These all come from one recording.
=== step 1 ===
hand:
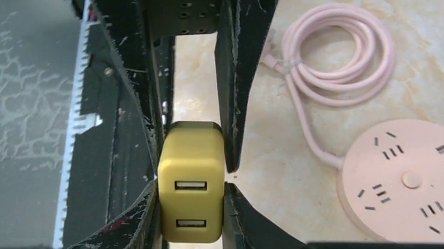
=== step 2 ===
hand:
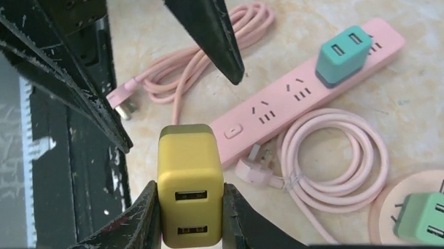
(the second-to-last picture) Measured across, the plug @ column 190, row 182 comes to 25 mm.
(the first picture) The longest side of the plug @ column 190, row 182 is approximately 55 mm.
